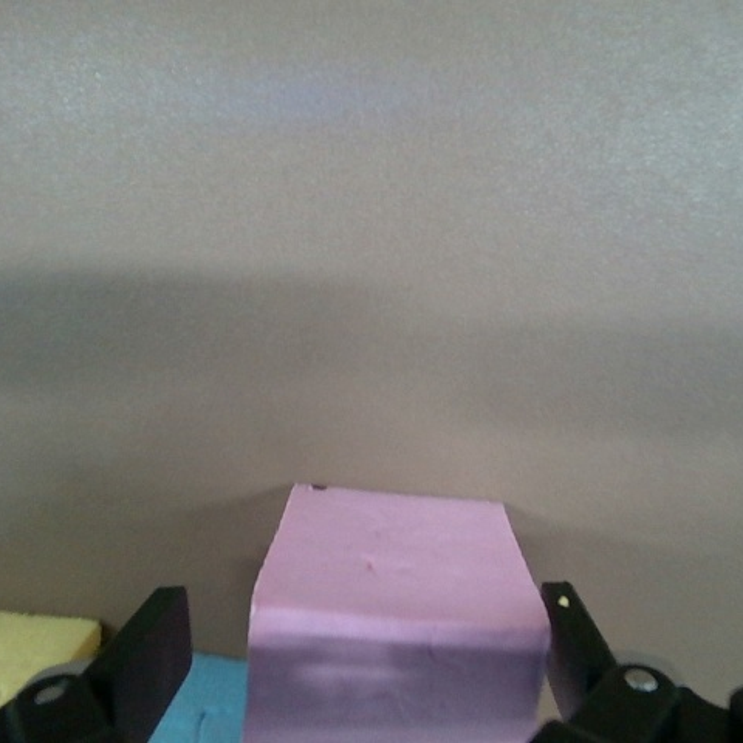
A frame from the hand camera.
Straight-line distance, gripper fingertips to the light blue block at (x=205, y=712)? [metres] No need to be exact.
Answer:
0.05 m
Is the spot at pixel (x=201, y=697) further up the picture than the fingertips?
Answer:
no
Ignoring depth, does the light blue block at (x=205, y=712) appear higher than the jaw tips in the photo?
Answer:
no
